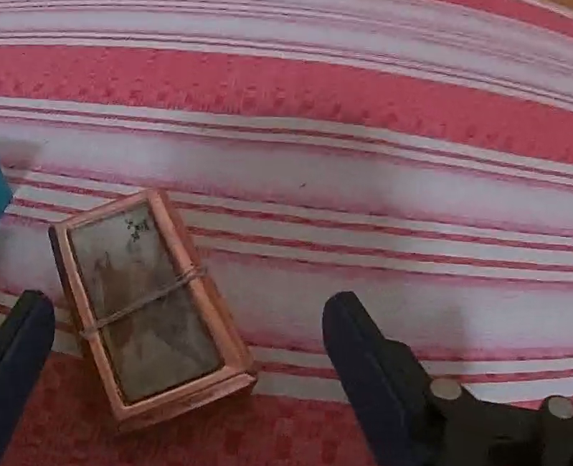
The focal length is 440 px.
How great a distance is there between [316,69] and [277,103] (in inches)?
1.52

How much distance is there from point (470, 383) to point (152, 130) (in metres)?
0.160

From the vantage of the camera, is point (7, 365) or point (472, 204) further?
point (472, 204)

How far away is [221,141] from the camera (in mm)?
180

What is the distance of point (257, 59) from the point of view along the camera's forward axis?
8.65 inches

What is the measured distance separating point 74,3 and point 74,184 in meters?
0.175

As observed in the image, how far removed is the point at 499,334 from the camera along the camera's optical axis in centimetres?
14.3

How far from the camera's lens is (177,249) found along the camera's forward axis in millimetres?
128

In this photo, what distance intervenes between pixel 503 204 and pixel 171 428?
0.512ft

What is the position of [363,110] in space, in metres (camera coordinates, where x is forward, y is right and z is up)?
(0.203, 0.038, 0.056)

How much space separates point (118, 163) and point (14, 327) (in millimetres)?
102

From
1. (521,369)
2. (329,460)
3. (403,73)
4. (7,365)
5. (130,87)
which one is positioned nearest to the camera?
(7,365)

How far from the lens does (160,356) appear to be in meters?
0.109

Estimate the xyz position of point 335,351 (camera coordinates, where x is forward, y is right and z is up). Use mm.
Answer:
(106, 13, -29)

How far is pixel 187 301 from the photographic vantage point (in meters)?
0.119

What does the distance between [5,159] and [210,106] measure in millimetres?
97

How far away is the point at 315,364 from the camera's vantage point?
0.131 m

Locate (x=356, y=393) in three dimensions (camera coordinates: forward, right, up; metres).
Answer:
(0.093, 0.017, -0.036)

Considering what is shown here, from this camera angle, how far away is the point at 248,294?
14.2 cm

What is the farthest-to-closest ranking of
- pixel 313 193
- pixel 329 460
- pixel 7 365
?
pixel 313 193 → pixel 329 460 → pixel 7 365

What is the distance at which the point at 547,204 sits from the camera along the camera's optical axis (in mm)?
183

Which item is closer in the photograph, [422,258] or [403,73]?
[422,258]
